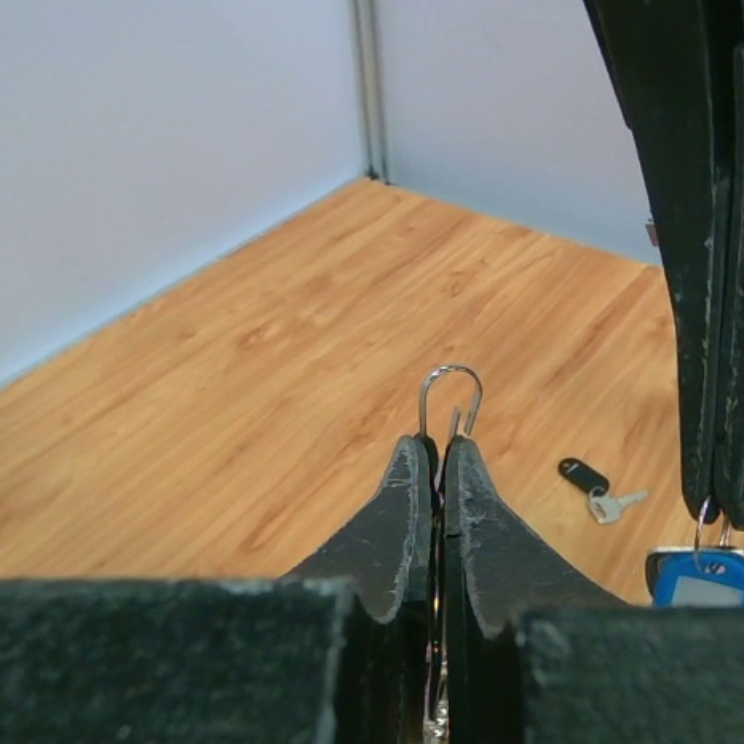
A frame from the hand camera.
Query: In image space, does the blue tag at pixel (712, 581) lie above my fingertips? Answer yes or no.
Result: No
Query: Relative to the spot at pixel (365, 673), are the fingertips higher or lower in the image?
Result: Higher
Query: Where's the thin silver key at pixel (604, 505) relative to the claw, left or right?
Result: right
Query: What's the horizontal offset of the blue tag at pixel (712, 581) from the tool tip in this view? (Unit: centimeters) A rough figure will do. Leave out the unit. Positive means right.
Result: +6
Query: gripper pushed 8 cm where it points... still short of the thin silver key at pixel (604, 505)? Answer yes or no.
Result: Yes
